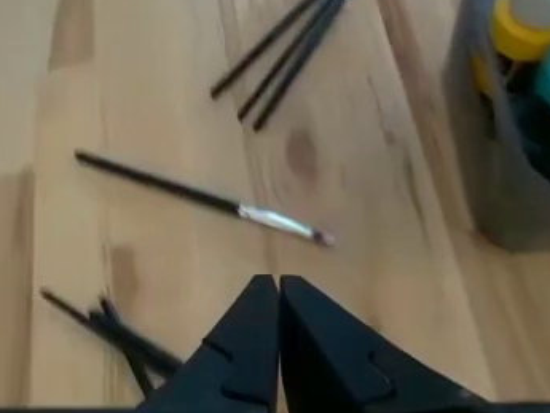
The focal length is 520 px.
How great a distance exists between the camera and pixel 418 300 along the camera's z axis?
25.8 centimetres

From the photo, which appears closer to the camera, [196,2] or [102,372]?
[102,372]

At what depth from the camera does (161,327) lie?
0.841 ft

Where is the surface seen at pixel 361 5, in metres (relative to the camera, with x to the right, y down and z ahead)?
(0.053, -0.126, 0.327)

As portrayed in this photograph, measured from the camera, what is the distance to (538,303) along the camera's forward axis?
0.838ft

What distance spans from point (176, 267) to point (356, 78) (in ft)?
0.493

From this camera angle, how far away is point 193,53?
318mm

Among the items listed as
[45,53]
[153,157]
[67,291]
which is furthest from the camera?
[45,53]

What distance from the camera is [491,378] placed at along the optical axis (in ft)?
0.798

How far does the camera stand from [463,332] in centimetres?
25.1

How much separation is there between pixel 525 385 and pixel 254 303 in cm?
20.3

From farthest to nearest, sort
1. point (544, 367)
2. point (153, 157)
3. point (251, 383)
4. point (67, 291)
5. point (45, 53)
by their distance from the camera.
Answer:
point (45, 53), point (153, 157), point (67, 291), point (544, 367), point (251, 383)

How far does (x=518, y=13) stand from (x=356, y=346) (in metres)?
0.193

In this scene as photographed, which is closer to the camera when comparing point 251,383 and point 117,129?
point 251,383

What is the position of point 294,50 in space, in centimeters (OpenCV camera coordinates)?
(1.1, -9.5, 31.5)

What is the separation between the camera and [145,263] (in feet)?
0.883

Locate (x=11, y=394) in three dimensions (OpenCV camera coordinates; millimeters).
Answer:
(-131, 93, 246)

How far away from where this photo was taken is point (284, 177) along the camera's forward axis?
285mm

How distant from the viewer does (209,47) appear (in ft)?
1.049

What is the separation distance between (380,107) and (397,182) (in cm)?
4.7

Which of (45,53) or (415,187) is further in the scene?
(45,53)

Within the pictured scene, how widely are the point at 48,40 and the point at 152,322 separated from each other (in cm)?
20.2

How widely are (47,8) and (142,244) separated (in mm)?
188
